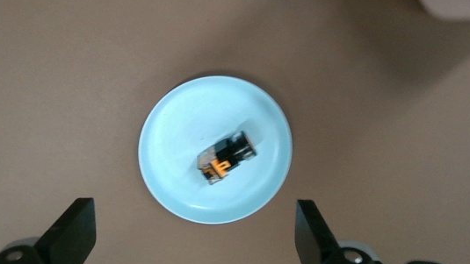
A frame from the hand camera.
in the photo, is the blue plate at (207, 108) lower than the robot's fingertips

No.

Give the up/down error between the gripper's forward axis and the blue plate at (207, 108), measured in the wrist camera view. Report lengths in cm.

up: 1.8

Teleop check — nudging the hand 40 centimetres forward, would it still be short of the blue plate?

No.

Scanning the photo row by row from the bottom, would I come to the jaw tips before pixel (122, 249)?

No.

